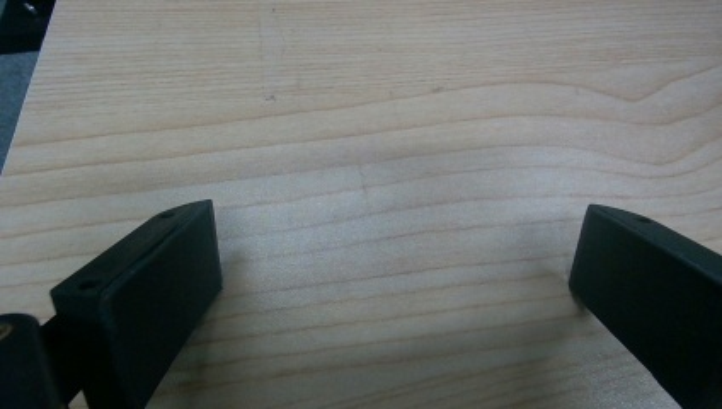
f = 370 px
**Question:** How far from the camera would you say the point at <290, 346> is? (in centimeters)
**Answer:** The depth is 9.3 centimeters.

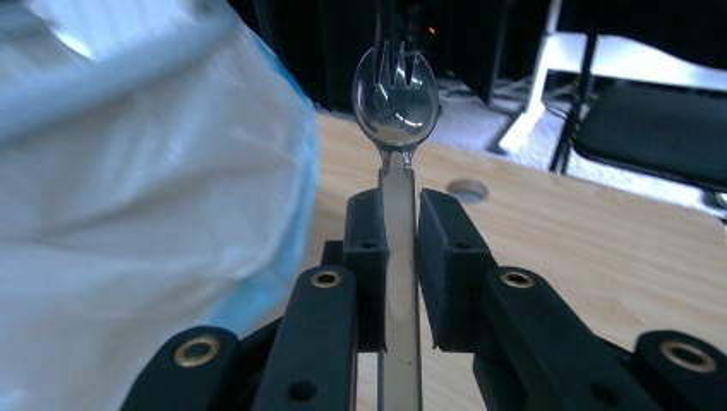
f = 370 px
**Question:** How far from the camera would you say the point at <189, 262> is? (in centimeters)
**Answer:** The depth is 16.3 centimeters.

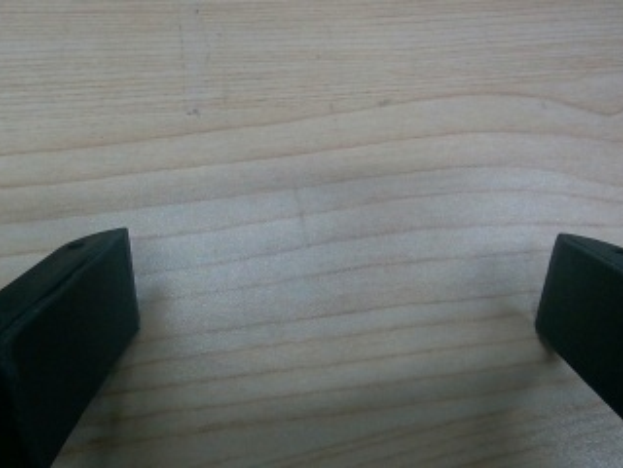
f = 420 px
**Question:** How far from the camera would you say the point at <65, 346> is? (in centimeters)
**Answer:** The depth is 6.3 centimeters.

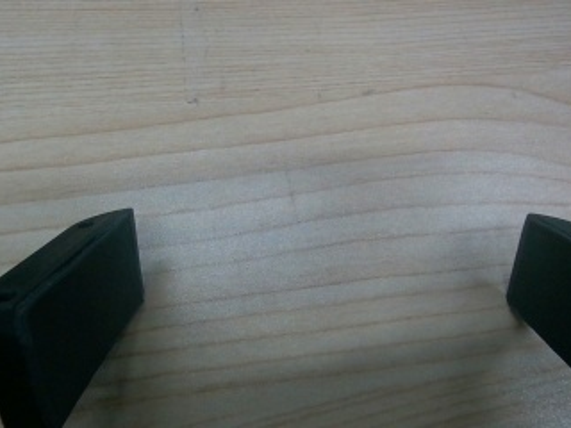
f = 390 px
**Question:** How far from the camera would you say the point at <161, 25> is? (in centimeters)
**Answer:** The depth is 14.0 centimeters.

